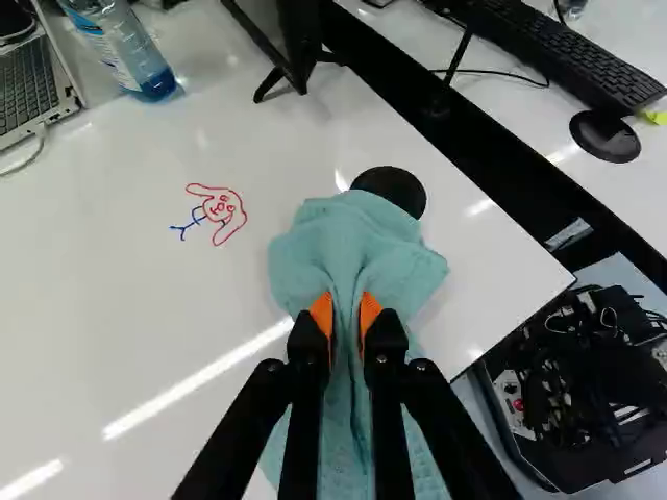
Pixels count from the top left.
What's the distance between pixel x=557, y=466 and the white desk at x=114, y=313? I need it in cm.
Around 108.2 centimeters.
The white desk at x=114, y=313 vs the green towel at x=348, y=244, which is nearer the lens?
That would be the green towel.
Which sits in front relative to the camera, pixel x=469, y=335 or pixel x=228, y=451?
That's pixel x=228, y=451.
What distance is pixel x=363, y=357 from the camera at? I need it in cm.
It's roughly 13.3 centimeters from the lens.
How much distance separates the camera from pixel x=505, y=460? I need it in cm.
I'd say 78.5 centimeters.
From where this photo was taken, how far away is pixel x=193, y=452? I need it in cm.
Around 19.9 centimeters.
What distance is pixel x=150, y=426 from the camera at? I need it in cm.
It's about 20.6 centimeters away.
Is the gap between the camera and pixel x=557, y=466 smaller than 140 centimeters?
yes
